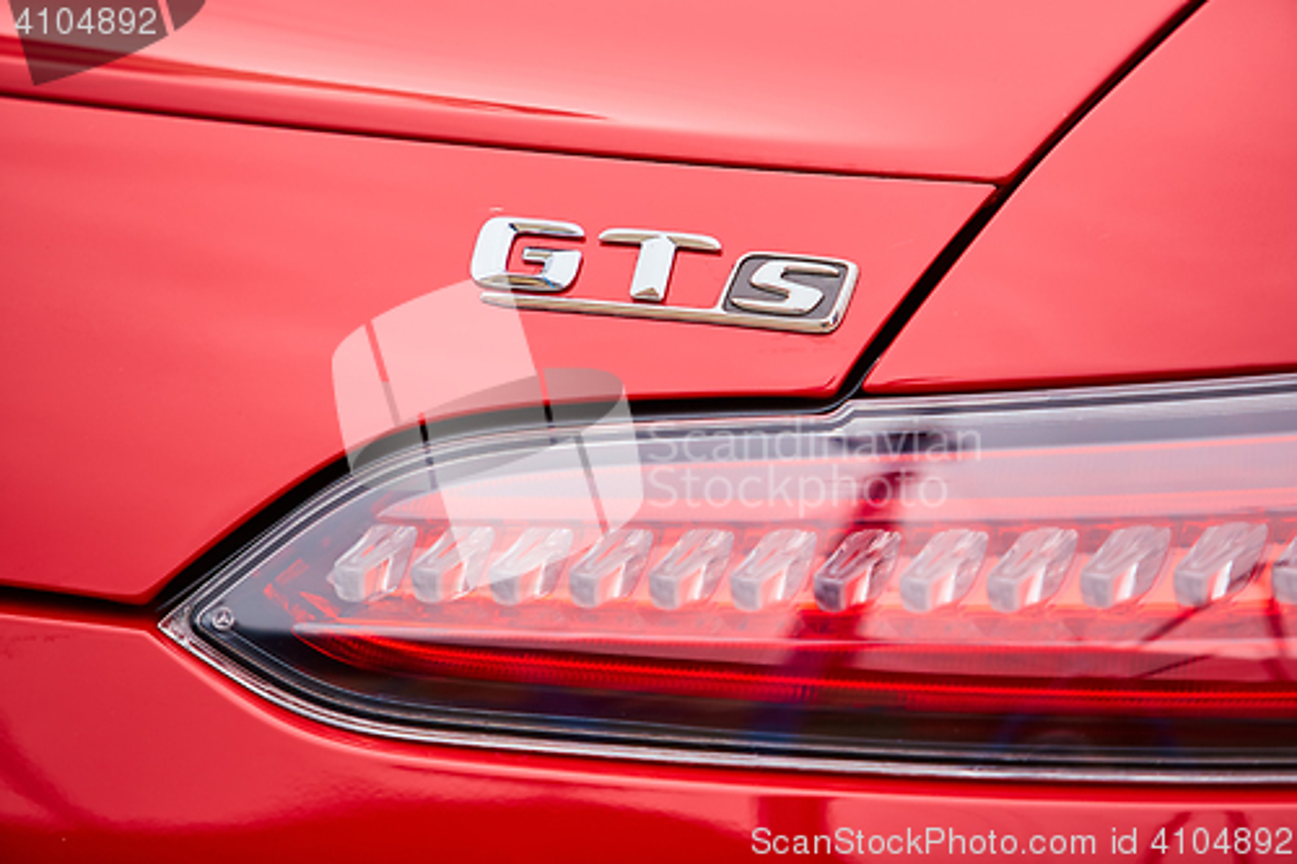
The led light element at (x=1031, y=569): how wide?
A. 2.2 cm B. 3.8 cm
A

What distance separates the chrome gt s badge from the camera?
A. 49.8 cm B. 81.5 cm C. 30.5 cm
A

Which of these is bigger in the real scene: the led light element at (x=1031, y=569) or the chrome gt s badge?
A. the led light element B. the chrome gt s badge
B

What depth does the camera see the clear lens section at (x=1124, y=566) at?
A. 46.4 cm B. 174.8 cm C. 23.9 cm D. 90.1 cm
A

